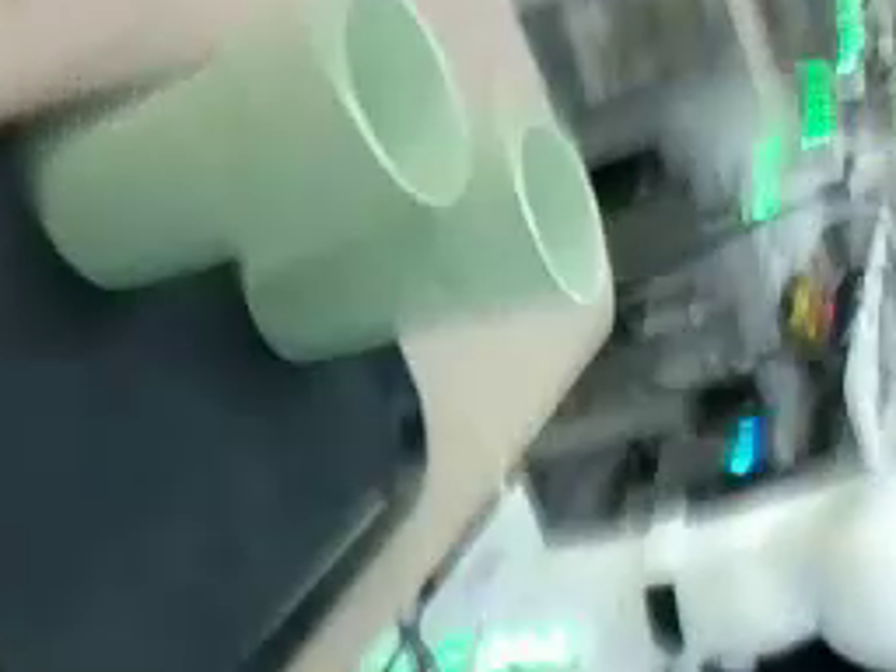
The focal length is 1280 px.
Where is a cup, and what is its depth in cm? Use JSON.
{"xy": [320, 131], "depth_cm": 42.9}
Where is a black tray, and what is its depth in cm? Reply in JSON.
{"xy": [131, 498], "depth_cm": 51.5}
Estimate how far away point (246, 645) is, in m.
0.555
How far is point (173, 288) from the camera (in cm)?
57.0
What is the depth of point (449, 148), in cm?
48.9
